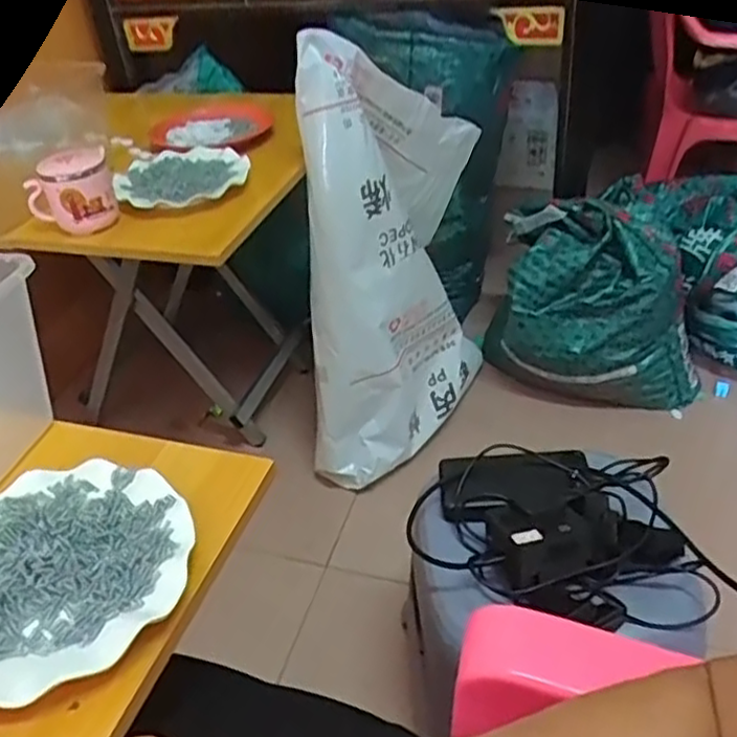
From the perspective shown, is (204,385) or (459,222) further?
(459,222)

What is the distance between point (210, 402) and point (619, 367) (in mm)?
676

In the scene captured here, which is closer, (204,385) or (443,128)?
(443,128)

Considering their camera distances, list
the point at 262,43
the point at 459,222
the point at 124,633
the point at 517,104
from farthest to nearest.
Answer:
the point at 517,104 > the point at 459,222 > the point at 262,43 > the point at 124,633

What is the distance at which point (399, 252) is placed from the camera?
1.000 meters

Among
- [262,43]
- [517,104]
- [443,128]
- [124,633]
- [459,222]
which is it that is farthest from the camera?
[517,104]

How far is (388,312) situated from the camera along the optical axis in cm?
103.4

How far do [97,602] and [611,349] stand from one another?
91.8 centimetres

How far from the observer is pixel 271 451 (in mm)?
1213

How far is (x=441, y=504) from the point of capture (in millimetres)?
738

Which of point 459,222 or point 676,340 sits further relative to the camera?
point 459,222

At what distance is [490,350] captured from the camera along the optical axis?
1327 millimetres

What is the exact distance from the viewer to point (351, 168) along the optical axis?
0.919 meters

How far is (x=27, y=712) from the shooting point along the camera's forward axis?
402 millimetres

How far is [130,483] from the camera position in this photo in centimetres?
51.5

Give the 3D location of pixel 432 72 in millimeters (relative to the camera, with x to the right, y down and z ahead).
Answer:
(98, -449, 1093)

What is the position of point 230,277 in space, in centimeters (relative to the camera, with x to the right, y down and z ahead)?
(-24.4, -16.1, 127.7)

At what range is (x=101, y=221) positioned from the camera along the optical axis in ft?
2.758

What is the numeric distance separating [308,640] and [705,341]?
31.50 inches

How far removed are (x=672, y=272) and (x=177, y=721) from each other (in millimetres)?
952

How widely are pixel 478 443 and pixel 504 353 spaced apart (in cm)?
16.3

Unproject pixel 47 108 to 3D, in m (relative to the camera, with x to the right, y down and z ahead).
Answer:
(-0.476, -0.386, 1.068)

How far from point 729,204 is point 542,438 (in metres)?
0.486
